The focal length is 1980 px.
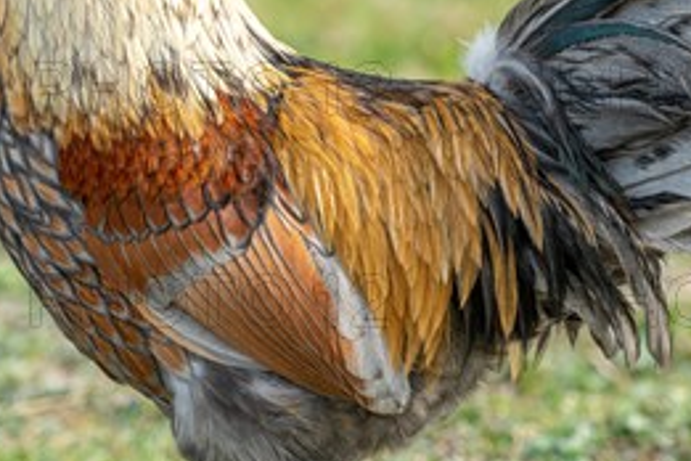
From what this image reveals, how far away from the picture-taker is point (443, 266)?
165 inches

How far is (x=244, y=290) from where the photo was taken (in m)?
3.89

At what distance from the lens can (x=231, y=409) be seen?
13.1 feet

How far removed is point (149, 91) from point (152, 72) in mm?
37

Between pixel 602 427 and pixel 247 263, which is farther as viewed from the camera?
pixel 602 427

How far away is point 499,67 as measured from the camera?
441 centimetres

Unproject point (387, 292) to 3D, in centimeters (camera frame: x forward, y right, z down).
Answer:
(411, 9, 13)

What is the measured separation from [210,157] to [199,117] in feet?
0.27

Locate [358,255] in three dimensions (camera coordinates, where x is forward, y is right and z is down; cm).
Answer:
(409, 3, 5)

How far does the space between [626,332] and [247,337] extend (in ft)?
3.18

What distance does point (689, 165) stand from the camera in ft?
13.9

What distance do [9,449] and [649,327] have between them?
218 cm

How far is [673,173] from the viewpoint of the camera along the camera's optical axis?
13.9ft

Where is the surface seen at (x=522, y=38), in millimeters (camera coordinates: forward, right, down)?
(4396, 394, -427)

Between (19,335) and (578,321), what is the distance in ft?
8.66

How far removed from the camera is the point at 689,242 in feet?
14.5

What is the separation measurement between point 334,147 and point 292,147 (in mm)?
104

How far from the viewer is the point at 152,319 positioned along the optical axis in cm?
392

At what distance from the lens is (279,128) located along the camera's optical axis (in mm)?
4067

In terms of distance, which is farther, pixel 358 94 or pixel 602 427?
pixel 602 427

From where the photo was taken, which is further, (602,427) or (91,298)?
(602,427)
